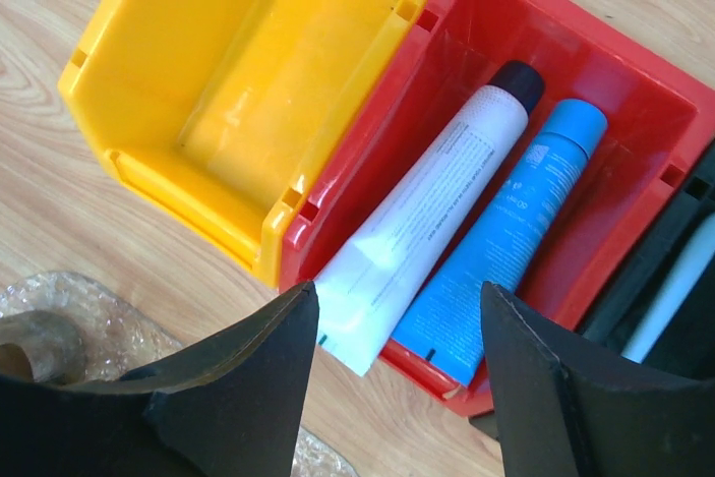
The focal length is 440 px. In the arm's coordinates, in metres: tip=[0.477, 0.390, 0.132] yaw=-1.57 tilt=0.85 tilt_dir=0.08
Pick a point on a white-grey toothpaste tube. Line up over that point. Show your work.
White-grey toothpaste tube: at (369, 282)
Going straight down, the gripper lands at: (399, 276)
Offset right in the picture: about -0.014 m
Offset up in the picture: about -0.003 m
Picture right, in the arm's axes = (cos(yaw), sin(yaw)) = (cos(-1.57), sin(-1.57)) = (0.001, -1.000)
Picture up, in the arm's axes = (-sin(yaw), cos(yaw)) = (1.000, 0.001)
Move = offset right * picture right + offset up * picture up = -0.014 * (0.001, -1.000) + (-0.003) * (1.000, 0.001) = (-0.003, 0.014) m
Goal = tip + move = (0.477, 0.390) + (-0.003, 0.014) = (0.474, 0.404) m
Distance to move = sqrt((-0.003)^2 + 0.014^2) = 0.014 m
Lined up to begin with (within 0.02 m)? 0.014 < 0.02, so yes
